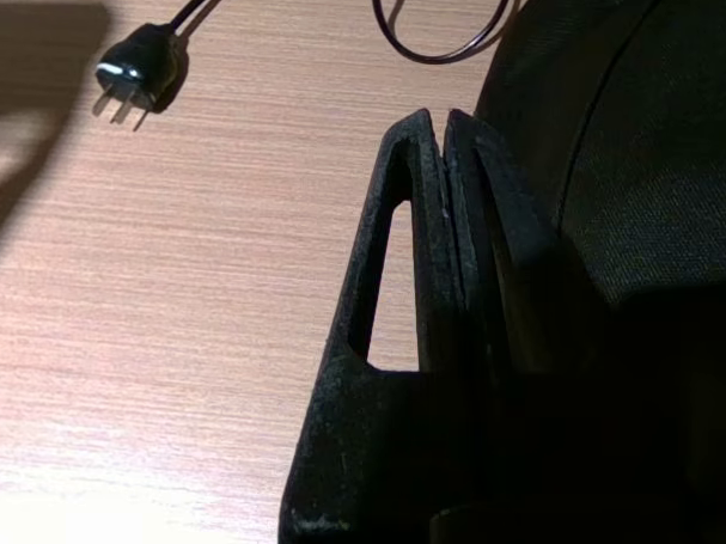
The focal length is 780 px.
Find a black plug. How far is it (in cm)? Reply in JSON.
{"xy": [140, 71], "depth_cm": 35.2}
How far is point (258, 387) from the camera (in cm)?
30.4
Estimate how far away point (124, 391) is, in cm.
30.3
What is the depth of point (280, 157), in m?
0.353
